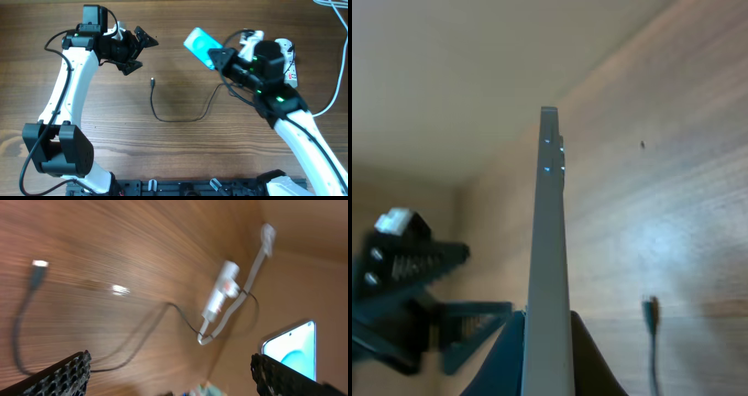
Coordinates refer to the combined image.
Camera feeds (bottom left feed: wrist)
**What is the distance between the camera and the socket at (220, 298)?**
58.4 cm

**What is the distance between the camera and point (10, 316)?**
20.4 cm

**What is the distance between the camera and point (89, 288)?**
26.3 cm

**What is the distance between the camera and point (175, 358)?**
57.1 cm

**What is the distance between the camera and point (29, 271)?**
20.1 cm

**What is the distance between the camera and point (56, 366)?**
7.3 cm

